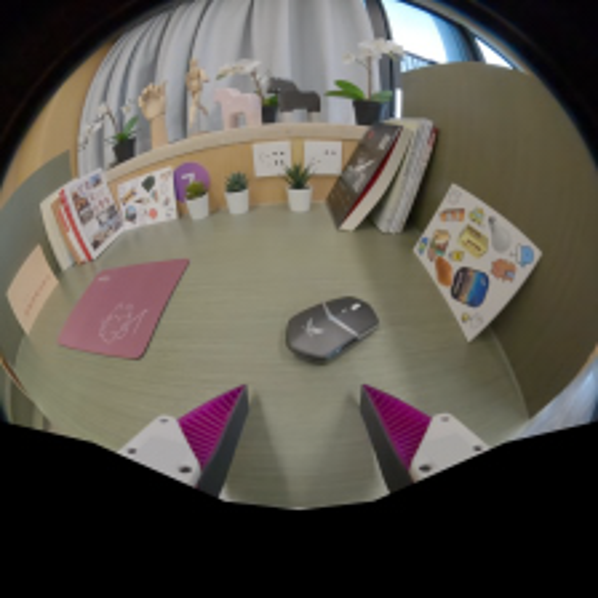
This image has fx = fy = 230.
(1) From the camera's view, which side of the book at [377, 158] should you push, left or right, to slide it toward the picture card at [471, 254]?
Solution: left
(2) If this scene were split into depth-ordered layers for compositing, would the layer for the grey computer mouse sit above the layer for the book?
Solution: yes
(3) Suppose the book leans over sideways onto the picture card at [471, 254]. Which side of the book should be propped, left or right, camera's view?
Solution: right
(4) Turn the image a quarter turn counterclockwise. Which of the book or the picture card at [471, 254] would then be further right?
Solution: the picture card
(5) Would the grey computer mouse need a longer hook than the book to pull it in to the camera?
Solution: no
(6) A scan reads the image's pixels row by row starting from the top. Which does it reach first, the grey computer mouse or the book?
Solution: the book
